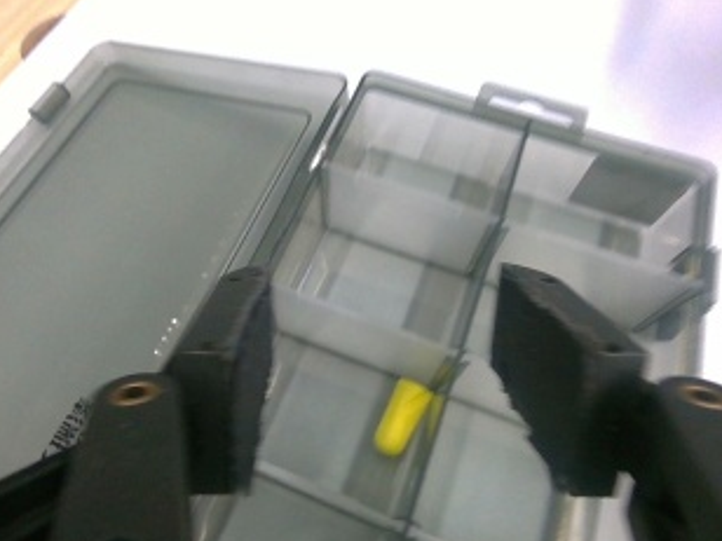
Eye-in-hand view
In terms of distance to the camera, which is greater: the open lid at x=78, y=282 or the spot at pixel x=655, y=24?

the spot at pixel x=655, y=24

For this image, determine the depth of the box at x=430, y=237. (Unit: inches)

7.6in

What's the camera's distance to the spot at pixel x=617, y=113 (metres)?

0.248m

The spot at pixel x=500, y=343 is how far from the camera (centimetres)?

10.0cm

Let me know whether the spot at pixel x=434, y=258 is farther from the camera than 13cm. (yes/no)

yes

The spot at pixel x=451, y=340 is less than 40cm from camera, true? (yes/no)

yes

